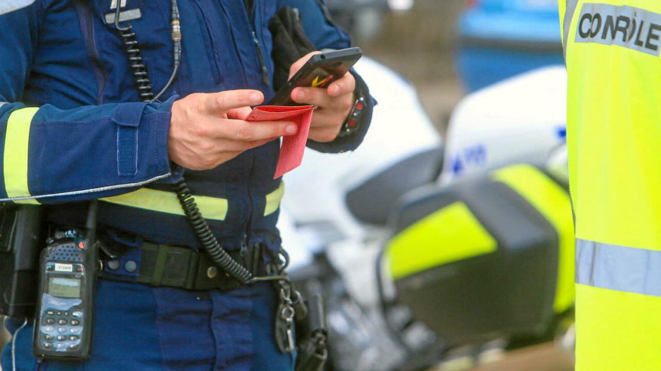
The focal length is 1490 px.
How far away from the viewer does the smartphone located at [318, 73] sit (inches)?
The camera is 76.2 in from the smartphone located at [318, 73].
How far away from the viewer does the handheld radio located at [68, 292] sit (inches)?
The camera is 76.5 in from the handheld radio located at [68, 292].
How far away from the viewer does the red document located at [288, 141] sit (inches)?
The camera is 76.4 in from the red document located at [288, 141].
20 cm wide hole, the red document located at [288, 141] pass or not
yes
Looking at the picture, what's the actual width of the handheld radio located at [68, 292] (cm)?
7.2 cm or so.
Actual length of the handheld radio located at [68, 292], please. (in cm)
Around 20.8 cm, longest side.
